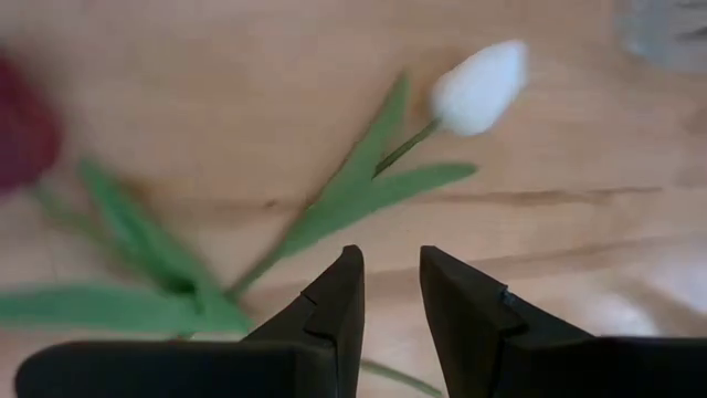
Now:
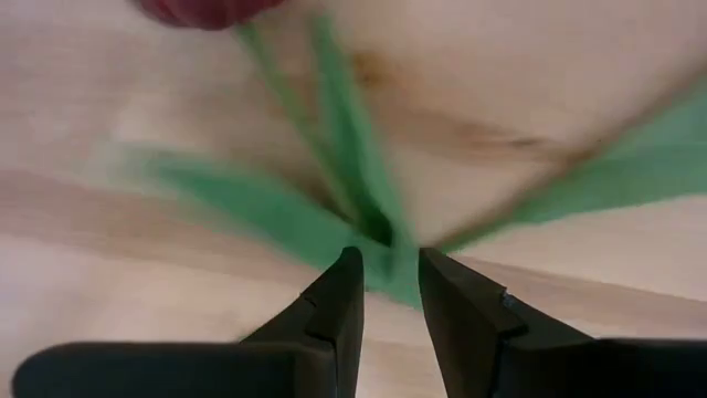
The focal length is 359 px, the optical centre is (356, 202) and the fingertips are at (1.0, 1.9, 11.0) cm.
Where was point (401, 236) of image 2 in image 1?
[204, 285]
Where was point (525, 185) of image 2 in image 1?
[280, 229]
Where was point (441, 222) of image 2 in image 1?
[234, 269]
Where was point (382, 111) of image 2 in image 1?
[157, 211]
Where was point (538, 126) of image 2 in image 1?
[271, 193]
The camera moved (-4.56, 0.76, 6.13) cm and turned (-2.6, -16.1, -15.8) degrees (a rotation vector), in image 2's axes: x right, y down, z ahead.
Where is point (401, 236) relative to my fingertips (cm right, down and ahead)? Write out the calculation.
Match in image 1: (204, 285)
Lens distortion: small
Corrected for the turn = (204, 285) rotated by (2.6, 16.1, 15.8) degrees = (300, 235)
Disparity in x = 300 - 401 = -101 px
Pixels from centre = 300 - 356 = -56 px
Depth = (focal length × move right - pixels from centre × move ahead) / disparity = (359 × (-4.56) - (-56) × 6.13) / (-101) = (-1637.04 - (-343.28)) / (-101) = -1293.76 / (-101) = 12.8 cm
Right of the camera = (x - centre x) × depth / focal length = (401 - 356) × 12.8 / 359 = 1.6 cm
Down from the camera = (y - centre y) × depth / focal length = (236 - 202) × 12.8 / 359 = 1.2 cm
From the fingertips = (right, down, depth) - fingertips = (1.6, 1.2, 12.8) - (1.0, 1.9, 11.0) = (0.6, -0.7, 1.8) cm
Between the fingers? no
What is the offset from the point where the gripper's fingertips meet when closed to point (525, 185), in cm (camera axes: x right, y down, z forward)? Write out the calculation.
Match in image 1: (280, 229)
Lens distortion: small
Corrected for the turn = (280, 229) rotated by (2.6, 16.1, 15.8) degrees = (379, 205)
Disparity in x = 379 - 525 = -146 px
Pixels from centre = 379 - 356 = 23 px
Depth = (focal length × move right - pixels from centre × move ahead) / disparity = (359 × (-4.56) - 23 × 6.13) / (-146) = (-1637.04 - 140.99) / (-146) = -1778.03 / (-146) = 12.2 cm
Right of the camera = (x - centre x) × depth / focal length = (525 - 356) × 12.2 / 359 = 5.7 cm
Down from the camera = (y - centre y) × depth / focal length = (185 - 202) × 12.2 / 359 = -0.6 cm
From the fingertips = (right, down, depth) - fingertips = (5.7, -0.6, 12.2) - (1.0, 1.9, 11.0) = (4.7, -2.5, 1.2) cm
Between the fingers? no
